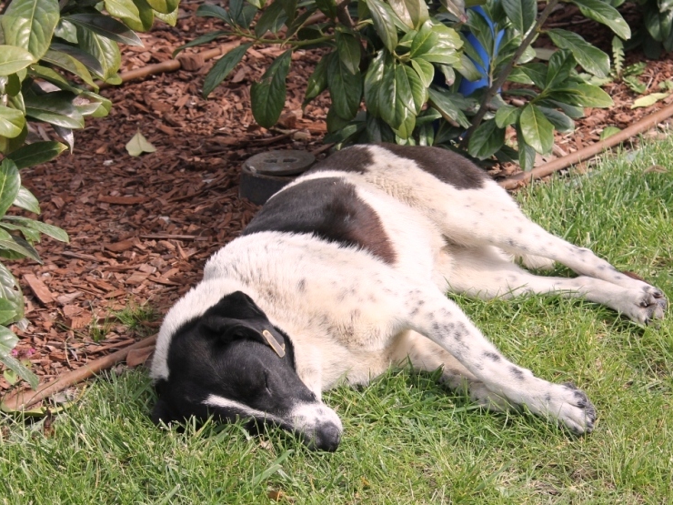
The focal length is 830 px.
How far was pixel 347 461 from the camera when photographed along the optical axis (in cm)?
320

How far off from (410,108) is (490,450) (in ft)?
6.02

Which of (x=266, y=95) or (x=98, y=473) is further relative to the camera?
(x=266, y=95)

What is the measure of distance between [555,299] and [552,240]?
318 mm

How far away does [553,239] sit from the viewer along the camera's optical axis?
4.19 metres

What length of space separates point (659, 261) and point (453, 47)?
5.00 feet

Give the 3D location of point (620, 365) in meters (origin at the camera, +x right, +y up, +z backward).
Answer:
(1.22, -0.48, -3.58)

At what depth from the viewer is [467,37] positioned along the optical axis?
201 inches

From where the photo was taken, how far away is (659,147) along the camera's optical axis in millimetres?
5041

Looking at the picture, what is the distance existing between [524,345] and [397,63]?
161 centimetres

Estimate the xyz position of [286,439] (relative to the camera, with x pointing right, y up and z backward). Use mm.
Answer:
(-195, -725, -3227)

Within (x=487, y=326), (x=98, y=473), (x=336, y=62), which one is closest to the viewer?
(x=98, y=473)

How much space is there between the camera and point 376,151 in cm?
443

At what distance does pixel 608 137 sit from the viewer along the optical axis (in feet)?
17.7

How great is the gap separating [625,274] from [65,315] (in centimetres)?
282

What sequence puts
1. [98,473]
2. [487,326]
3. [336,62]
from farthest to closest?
1. [336,62]
2. [487,326]
3. [98,473]

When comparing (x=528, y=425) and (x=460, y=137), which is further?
(x=460, y=137)

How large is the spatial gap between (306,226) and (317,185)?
306 millimetres

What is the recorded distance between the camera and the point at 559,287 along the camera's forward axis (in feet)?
13.5

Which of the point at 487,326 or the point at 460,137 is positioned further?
the point at 460,137

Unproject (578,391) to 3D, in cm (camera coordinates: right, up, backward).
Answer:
(95, -55, -327)

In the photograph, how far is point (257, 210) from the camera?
16.3ft

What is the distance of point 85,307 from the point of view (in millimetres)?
4326
